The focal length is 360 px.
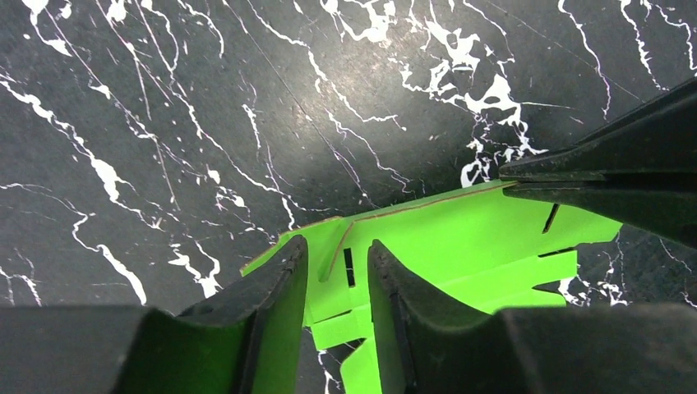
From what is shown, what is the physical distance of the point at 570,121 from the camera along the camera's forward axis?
0.219 meters

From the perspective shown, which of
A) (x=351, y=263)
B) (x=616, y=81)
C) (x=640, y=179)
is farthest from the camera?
(x=616, y=81)

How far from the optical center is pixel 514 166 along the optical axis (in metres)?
0.153

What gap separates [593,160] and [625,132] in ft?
0.044

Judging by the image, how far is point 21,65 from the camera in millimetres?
210

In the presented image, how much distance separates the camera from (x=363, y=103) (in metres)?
0.216

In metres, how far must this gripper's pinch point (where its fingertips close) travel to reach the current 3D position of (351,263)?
0.048

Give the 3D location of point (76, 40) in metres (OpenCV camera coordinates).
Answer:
(-0.157, -0.095, 0.208)

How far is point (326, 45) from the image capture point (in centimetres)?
20.9

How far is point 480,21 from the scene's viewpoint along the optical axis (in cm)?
20.7

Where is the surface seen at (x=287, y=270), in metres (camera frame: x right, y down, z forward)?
(-0.016, 0.020, 0.102)

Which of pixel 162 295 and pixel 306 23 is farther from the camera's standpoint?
pixel 162 295

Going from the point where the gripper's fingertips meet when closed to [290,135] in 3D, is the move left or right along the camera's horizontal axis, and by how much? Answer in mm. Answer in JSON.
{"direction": "left", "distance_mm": 29}

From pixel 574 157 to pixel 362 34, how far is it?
0.139 meters

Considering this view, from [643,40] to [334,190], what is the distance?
0.676ft

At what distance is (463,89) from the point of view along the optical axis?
0.704ft

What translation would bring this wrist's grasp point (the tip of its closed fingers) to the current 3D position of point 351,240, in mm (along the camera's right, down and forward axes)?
(7, 3, 33)

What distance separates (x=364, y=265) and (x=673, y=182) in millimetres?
134

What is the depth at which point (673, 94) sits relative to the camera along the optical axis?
13.2cm

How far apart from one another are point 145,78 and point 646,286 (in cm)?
35.3

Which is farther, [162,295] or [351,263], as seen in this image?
[162,295]

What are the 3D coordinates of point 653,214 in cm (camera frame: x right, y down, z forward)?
(8.8, 0.4, 9.9)

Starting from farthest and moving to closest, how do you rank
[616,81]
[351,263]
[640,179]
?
[616,81]
[351,263]
[640,179]

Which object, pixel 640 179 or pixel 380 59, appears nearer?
pixel 640 179

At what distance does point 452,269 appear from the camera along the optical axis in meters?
0.212

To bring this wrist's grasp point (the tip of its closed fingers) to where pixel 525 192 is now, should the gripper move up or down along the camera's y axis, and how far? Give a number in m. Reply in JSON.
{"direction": "up", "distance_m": 0.021}

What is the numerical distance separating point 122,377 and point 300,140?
19.8 centimetres
